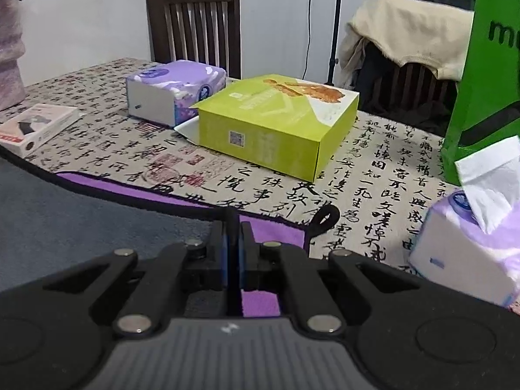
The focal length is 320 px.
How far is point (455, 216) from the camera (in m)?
0.194
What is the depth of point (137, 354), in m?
0.046
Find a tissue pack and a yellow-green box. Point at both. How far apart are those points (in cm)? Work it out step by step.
Tissue pack: pixel (163, 93), depth ≈ 43.6 cm
Yellow-green box: pixel (284, 124), depth ≈ 35.4 cm
Offset across the image ≈ 16.1 cm
Depth offset = 43.6 - 35.4 = 8.2 cm
Straight-line distance = √(offset across the image² + depth offset²) = √(16.1² + 8.2²) = 18.1 cm
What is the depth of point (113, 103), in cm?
55.2
